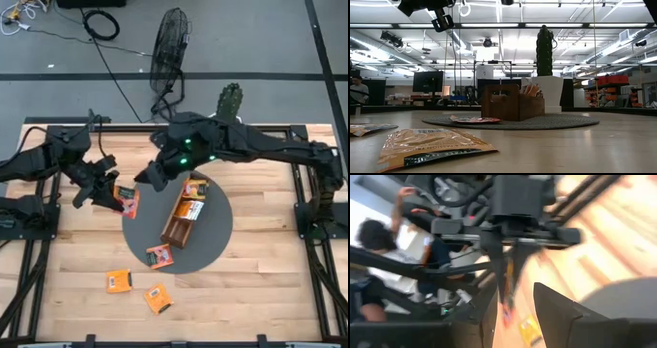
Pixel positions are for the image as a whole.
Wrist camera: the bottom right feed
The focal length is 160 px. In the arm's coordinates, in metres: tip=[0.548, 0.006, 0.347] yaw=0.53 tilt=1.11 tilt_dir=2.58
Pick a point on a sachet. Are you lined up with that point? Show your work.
Sachet: at (507, 288)
Going straight down, the gripper lands at: (619, 336)
Offset right in the image ~ -0.050 m
Offset up in the image ~ 0.029 m
Image right, in the arm's axes = (cos(yaw), sin(yaw)) = (cos(0.53), sin(0.53)) = (0.863, 0.506)
Image up, in the arm's axes = (-sin(yaw), cos(yaw)) = (-0.506, 0.863)
Move = offset right * image right + offset up * image up = -0.050 * (0.863, 0.506) + 0.029 * (-0.506, 0.863) = (-0.058, 0.000) m
Target = tip + move = (0.548, 0.006) + (-0.058, 0.000) = (0.490, 0.006) m
Distance to move = sqrt((-0.058)**2 + 0.000**2) = 0.058 m
Lined up (within 0.02 m)? 0.058 >= 0.02, so no
